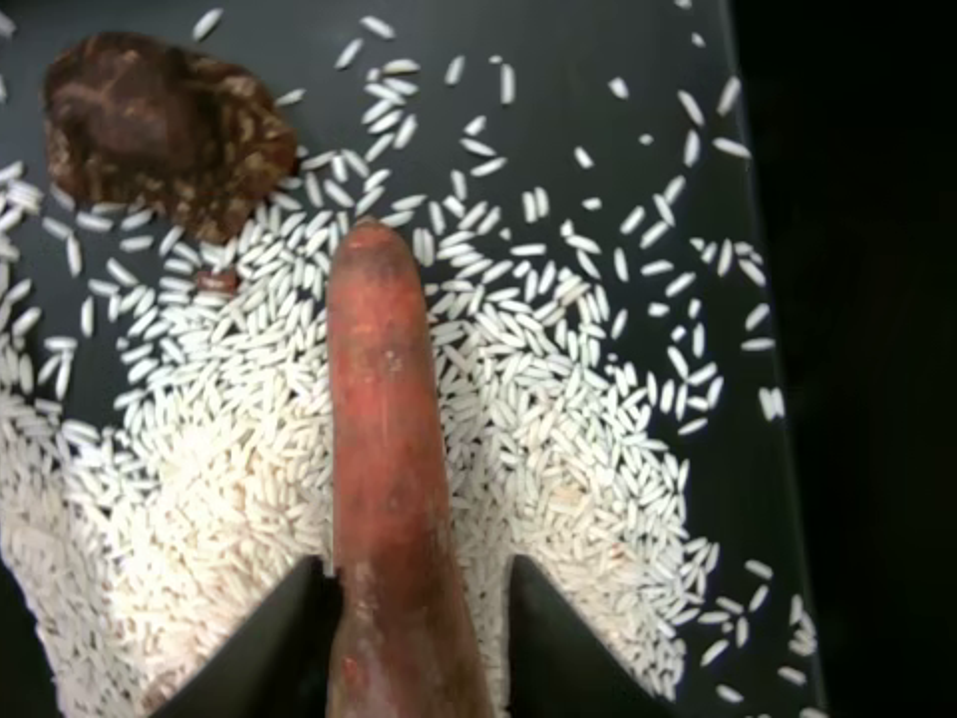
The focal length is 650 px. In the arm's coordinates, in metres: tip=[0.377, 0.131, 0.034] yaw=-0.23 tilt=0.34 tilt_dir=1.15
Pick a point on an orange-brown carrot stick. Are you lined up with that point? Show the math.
Orange-brown carrot stick: at (387, 417)
Spot straight below the gripper: (413, 581)
Gap right in the picture ≈ -0.004 m
Gap up in the picture ≈ 0.022 m
Picture right, in the arm's axes = (cos(yaw), sin(yaw)) = (cos(-0.23), sin(-0.23)) = (0.974, -0.228)
Picture up, in the arm's axes = (-sin(yaw), cos(yaw)) = (0.228, 0.974)
Move = gap right × picture right + gap up × picture up = -0.004 × (0.974, -0.228) + 0.022 × (0.228, 0.974) = (0.001, 0.022) m
Target = tip + move = (0.377, 0.131) + (0.001, 0.022) = (0.378, 0.153) m
Distance to move = √(0.001² + 0.022²) = 0.022 m
Lined up (within 0.02 m)? 0.022 ≥ 0.02, so no
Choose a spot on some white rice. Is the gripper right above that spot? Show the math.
White rice: at (214, 469)
Spot straight below the gripper: (413, 581)
Gap right in the picture ≈ -0.039 m
Gap up in the picture ≈ 0.006 m
Picture right, in the arm's axes = (cos(yaw), sin(yaw)) = (cos(-0.23), sin(-0.23)) = (0.974, -0.228)
Picture up, in the arm's axes = (-sin(yaw), cos(yaw)) = (0.228, 0.974)
Move = gap right × picture right + gap up × picture up = -0.039 × (0.974, -0.228) + 0.006 × (0.228, 0.974) = (-0.037, 0.015) m
Target = tip + move = (0.377, 0.131) + (-0.037, 0.015) = (0.340, 0.146) m
Distance to move = √((-0.037)² + 0.015²) = 0.040 m
Lined up (within 0.02 m)? 0.040 ≥ 0.02, so no
